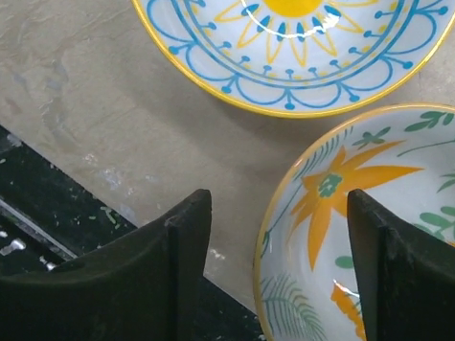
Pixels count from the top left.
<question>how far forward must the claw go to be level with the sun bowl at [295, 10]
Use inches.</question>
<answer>Estimated 3.0 in.</answer>
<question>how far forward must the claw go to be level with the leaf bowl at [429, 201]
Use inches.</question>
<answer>Estimated 0.6 in.</answer>
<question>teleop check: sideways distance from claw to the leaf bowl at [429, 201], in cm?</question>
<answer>It comes to 7.2 cm right.</answer>
